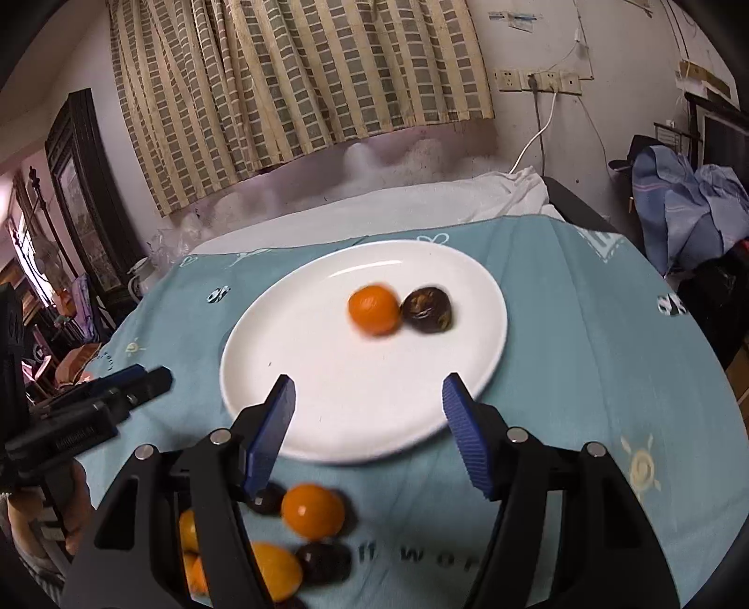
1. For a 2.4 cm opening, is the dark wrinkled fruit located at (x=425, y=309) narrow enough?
No.
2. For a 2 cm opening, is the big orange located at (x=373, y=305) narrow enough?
No.
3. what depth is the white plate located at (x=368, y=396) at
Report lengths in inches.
8.3 in.
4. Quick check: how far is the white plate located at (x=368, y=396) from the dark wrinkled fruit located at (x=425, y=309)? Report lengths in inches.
3.3 in.
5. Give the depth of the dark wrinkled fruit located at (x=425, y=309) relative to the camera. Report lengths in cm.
23.4 cm.
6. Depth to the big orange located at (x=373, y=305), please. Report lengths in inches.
9.4 in.
